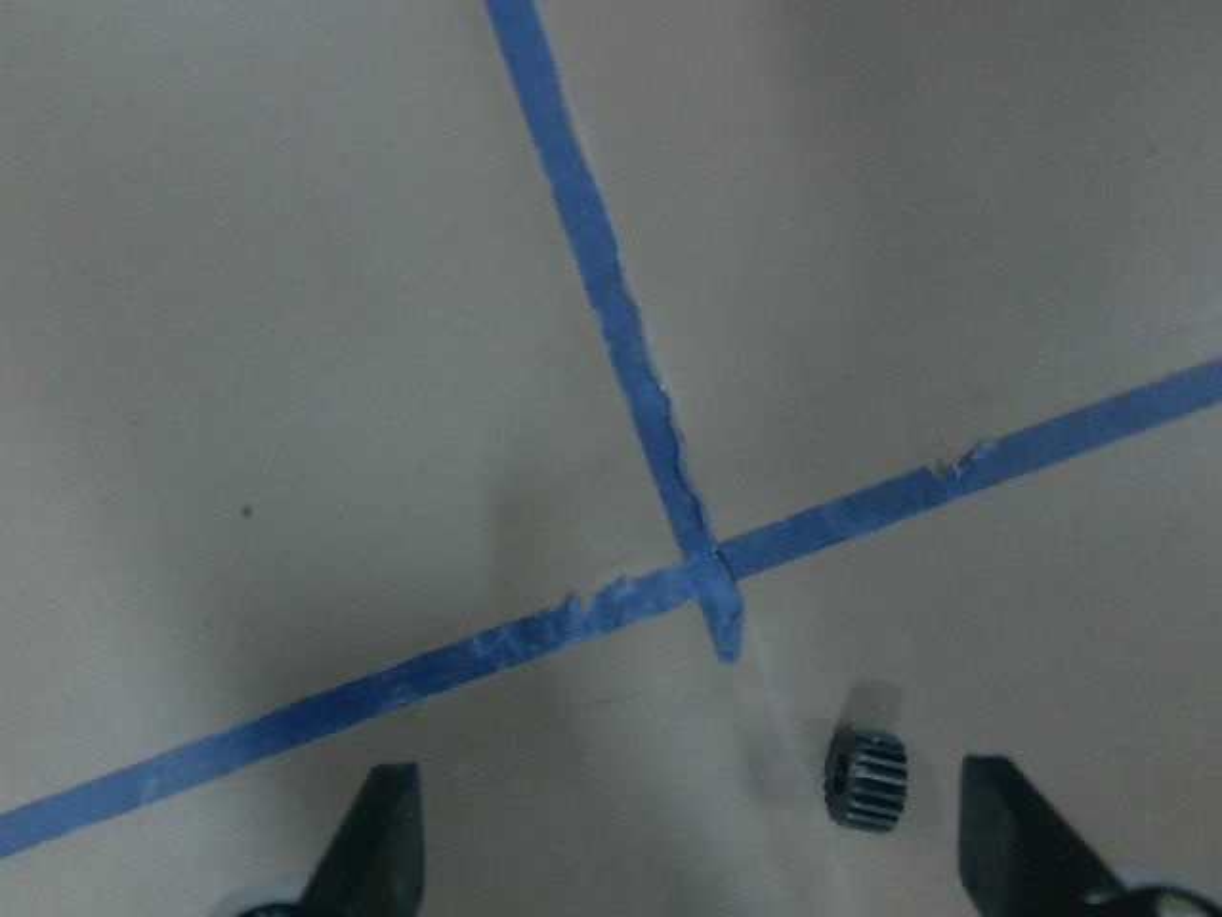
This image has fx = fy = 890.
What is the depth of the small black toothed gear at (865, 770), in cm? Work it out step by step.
Actual span: about 2.2 cm
Opposite edges: (865, 730), (865, 830)
Span in the image = 830 - 730 = 100 px
Distance from the camera = focal length * actual span / span in the image = 890 * 2.2 / 100 = 19.6 cm
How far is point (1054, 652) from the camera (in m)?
0.208
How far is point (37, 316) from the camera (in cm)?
19.7
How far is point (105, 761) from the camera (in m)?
0.209
